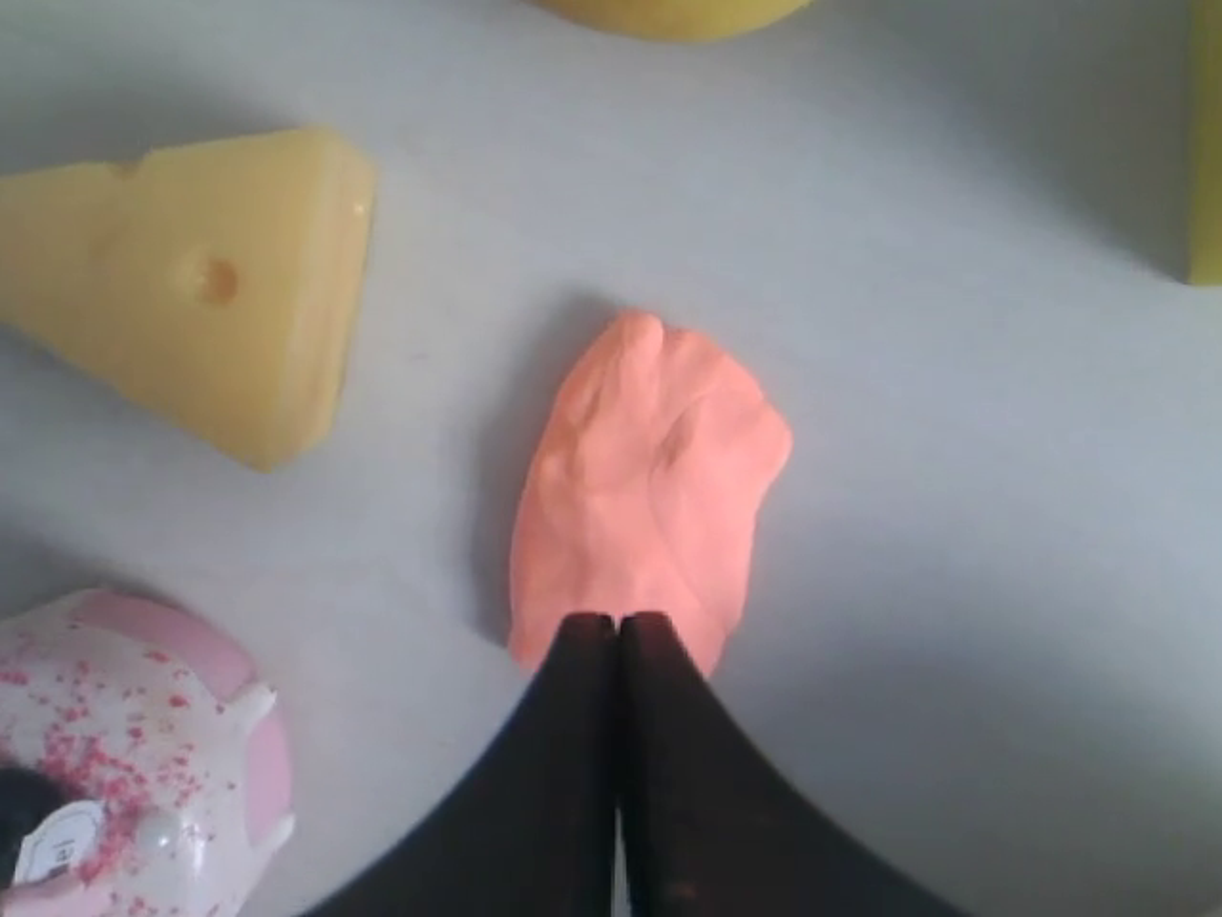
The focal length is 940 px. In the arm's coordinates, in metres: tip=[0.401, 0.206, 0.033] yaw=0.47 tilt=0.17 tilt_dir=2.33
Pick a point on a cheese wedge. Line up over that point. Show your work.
Cheese wedge: at (201, 279)
Where the gripper would land: (627, 555)
Offset right in the image ≈ -0.069 m
Offset up in the image ≈ 0.048 m
Image right, in the arm's axes = (cos(yaw), sin(yaw)) = (cos(0.47), sin(0.47)) = (0.892, 0.453)
Image up, in the arm's axes = (-sin(yaw), cos(yaw)) = (-0.453, 0.892)
Move = offset right × image right + offset up × image up = -0.069 × (0.892, 0.453) + 0.048 × (-0.453, 0.892) = (-0.083, 0.012) m
Goal = tip + move = (0.401, 0.206) + (-0.083, 0.012) = (0.318, 0.218) m
Distance to move = √((-0.083)² + 0.012²) = 0.084 m
Lined up already (within 0.02 m)? 0.084 ≥ 0.02, so no
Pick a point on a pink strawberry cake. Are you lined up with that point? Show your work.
Pink strawberry cake: at (115, 746)
Where the gripper would land: (627, 555)
Offset right in the image ≈ -0.080 m
Offset up in the image ≈ -0.025 m
Image right, in the arm's axes = (cos(yaw), sin(yaw)) = (cos(0.47), sin(0.47)) = (0.892, 0.453)
Image up, in the arm's axes = (-sin(yaw), cos(yaw)) = (-0.453, 0.892)
Move = offset right × image right + offset up × image up = -0.080 × (0.892, 0.453) + (-0.025) × (-0.453, 0.892) = (-0.060, -0.059) m
Goal = tip + move = (0.401, 0.206) + (-0.060, -0.059) = (0.341, 0.147) m
Distance to move = √((-0.060)² + (-0.059)²) = 0.084 m
Lined up (within 0.02 m)? 0.084 ≥ 0.02, so no
